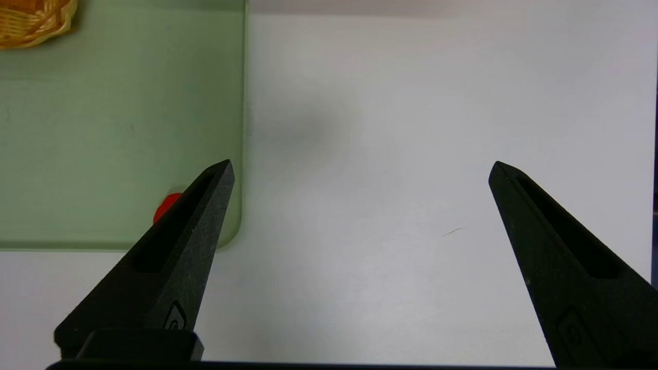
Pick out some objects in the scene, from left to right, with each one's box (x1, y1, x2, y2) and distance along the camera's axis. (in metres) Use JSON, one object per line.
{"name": "green tray", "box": [0, 0, 246, 250], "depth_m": 0.310}
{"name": "red object", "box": [153, 193, 182, 224], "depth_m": 0.292}

